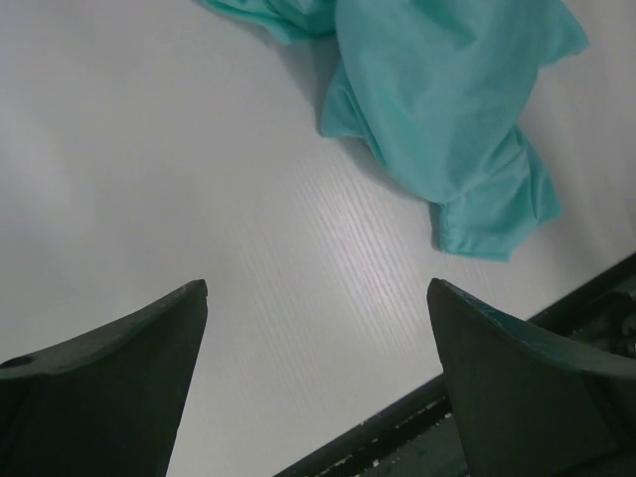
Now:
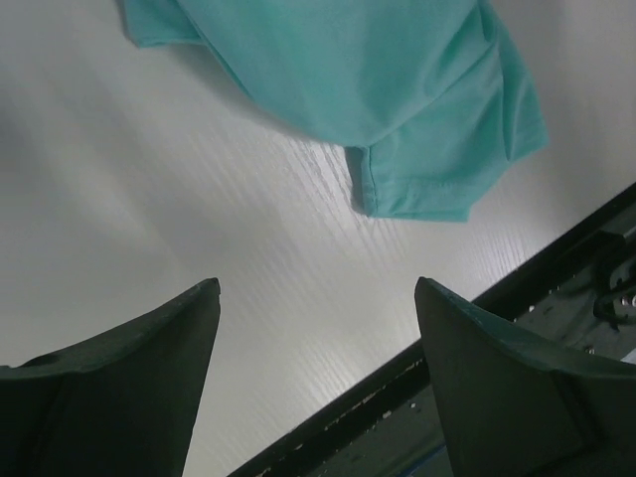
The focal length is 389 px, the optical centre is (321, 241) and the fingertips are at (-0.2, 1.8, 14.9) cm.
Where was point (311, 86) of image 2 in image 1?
[418, 164]
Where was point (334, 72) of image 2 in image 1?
[431, 157]
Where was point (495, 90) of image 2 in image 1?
[525, 175]
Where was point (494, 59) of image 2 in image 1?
[524, 157]
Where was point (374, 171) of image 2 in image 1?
[449, 219]
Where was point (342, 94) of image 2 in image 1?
[434, 170]
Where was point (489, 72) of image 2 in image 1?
[521, 164]
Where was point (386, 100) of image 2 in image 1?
[460, 175]
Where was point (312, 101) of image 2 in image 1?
[418, 172]
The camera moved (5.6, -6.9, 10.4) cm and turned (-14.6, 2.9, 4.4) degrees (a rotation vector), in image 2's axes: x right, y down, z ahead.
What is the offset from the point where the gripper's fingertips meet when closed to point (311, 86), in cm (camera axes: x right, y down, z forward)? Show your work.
Same point in image 1: (418, 164)
Lens distortion: small
With the camera's turn undone = (418, 164) rotated by (14.6, -2.9, -4.4) degrees = (394, 47)
Parallax in x = 394 − 311 = 83 px
Pixels from centre = 394 − 321 = 73 px
Depth = (focal length × move right − pixels from centre × move ahead) / parallax = (389 × 5.6 − 73 × 10.4) / 83 = (2178.4 − 759.2) / 83 = 1419.2 / 83 = 17.1 cm
Right of the camera = (x − centre x) × depth / focal length = (311 − 321) × 17.1 / 389 = -0.4 cm
Down from the camera = (y − centre y) × depth / focal length = (86 − 241) × 17.1 / 389 = -6.8 cm
Offset = (right, down, depth) − fingertips = (-0.4, -6.8, 17.1) − (-0.2, 1.8, 14.9) = (-0.2, -8.6, 2.2) cm
Between the fingers? no
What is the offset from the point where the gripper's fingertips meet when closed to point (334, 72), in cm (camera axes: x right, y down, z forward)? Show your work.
Same point in image 1: (431, 157)
Lens distortion: small
With the camera's turn undone = (431, 157) rotated by (14.6, -2.9, -4.4) degrees = (408, 38)
Parallax in x = 408 − 334 = 74 px
Pixels from centre = 408 − 321 = 87 px
Depth = (focal length × move right − pixels from centre × move ahead) / parallax = (389 × 5.6 − 87 × 10.4) / 74 = (2178.4 − 904.8) / 74 = 1273.6 / 74 = 17.2 cm
Right of the camera = (x − centre x) × depth / focal length = (334 − 321) × 17.2 / 389 = 0.6 cm
Down from the camera = (y − centre y) × depth / focal length = (72 − 241) × 17.2 / 389 = -7.5 cm
Offset = (right, down, depth) − fingertips = (0.6, -7.5, 17.2) − (-0.2, 1.8, 14.9) = (0.8, -9.3, 2.3) cm
Between the fingers? no
